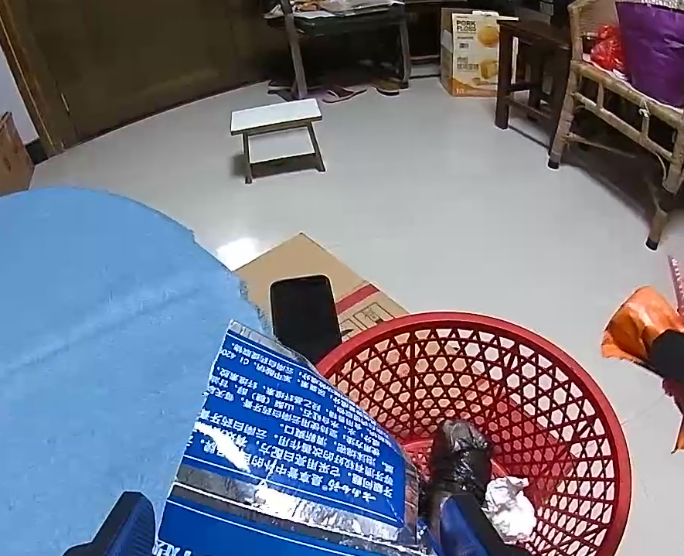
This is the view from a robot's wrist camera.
What is the true 3D distance from pixel x=303, y=447 to pixel x=549, y=462? [millimeters] Tell me briefly.
Answer:
Estimated: 310 mm.
Estimate how far from the lens pixel x=273, y=238 is. [millimeters] Answer in a sentence.
Answer:
It's roughly 1373 mm from the lens.
Pixel x=134, y=243 — depth? [millimeters] Tell me briefly.
Answer:
Roughly 383 mm.
What's the length of the vector from pixel x=134, y=243 to pixel x=510, y=513? [millimeters] Answer in a sentence.
Answer:
It's about 382 mm.
